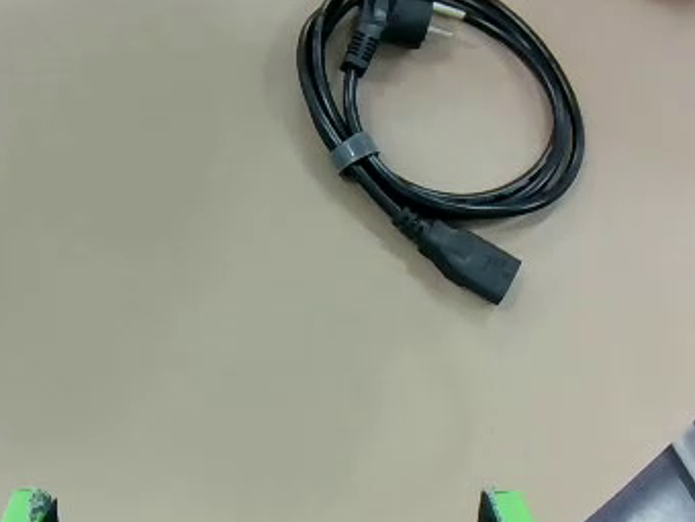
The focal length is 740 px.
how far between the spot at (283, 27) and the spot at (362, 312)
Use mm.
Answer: I'd say 163 mm.
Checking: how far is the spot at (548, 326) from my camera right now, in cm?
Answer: 33.8 cm from the camera.
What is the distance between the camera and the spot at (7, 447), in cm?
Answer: Roughly 28.7 cm.
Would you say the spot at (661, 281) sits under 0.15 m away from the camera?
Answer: no
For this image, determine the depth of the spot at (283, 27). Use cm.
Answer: It's roughly 38.4 cm from the lens.
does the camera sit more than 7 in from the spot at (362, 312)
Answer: yes
